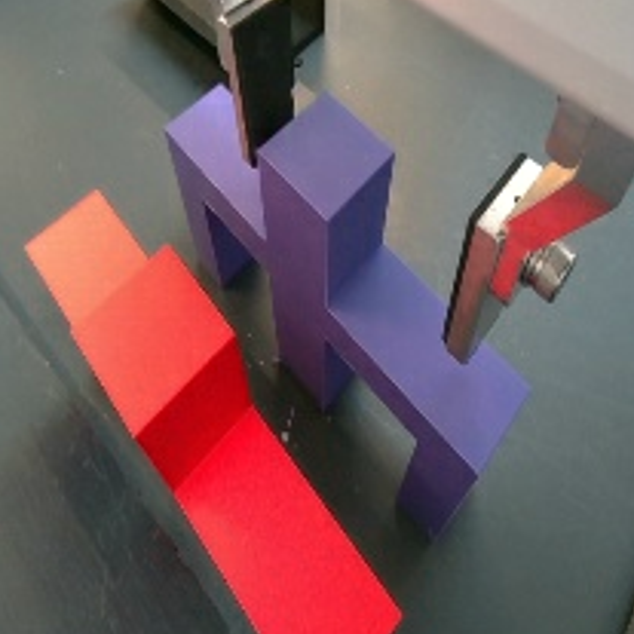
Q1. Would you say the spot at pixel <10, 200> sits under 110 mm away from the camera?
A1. no

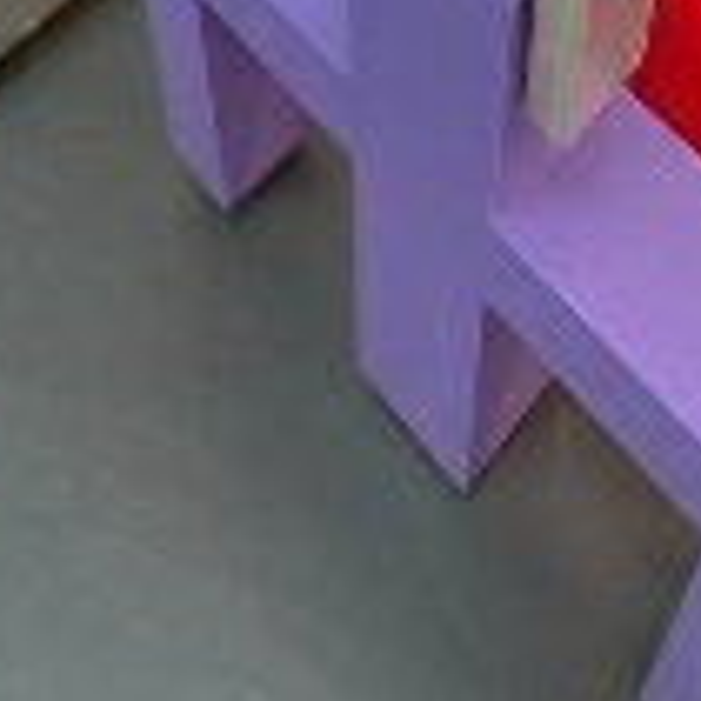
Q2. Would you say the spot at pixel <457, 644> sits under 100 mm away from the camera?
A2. no

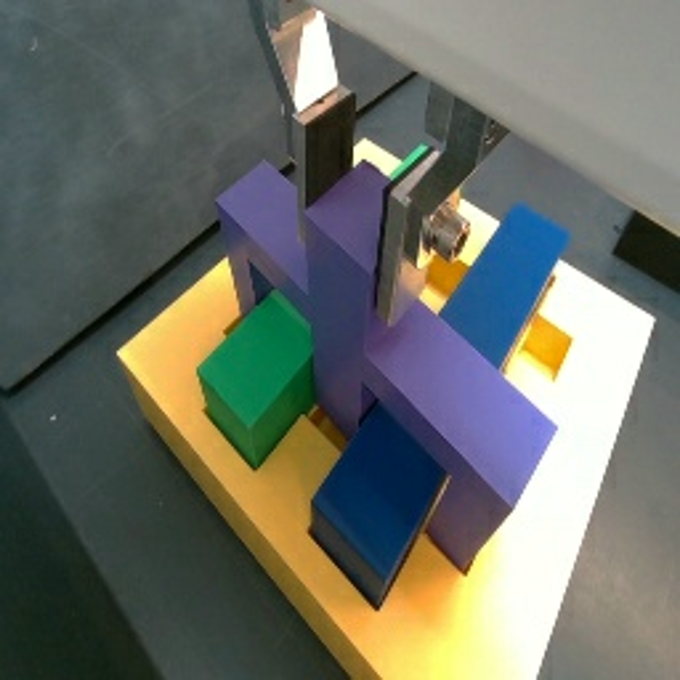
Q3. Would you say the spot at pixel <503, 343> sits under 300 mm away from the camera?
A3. yes

